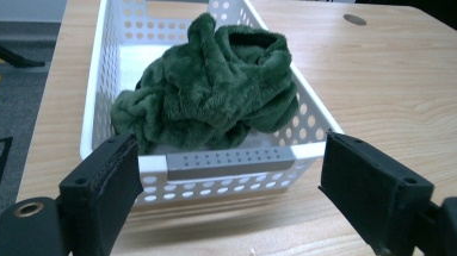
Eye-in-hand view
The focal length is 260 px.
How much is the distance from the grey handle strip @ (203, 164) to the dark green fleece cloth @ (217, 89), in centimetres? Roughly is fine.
6

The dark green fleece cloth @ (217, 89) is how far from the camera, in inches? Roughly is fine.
7

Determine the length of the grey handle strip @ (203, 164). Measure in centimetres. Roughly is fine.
8

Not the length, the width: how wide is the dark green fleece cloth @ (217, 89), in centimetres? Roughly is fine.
13

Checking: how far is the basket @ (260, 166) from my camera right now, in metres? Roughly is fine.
0.16

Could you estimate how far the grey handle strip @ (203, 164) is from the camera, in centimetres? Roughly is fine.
15

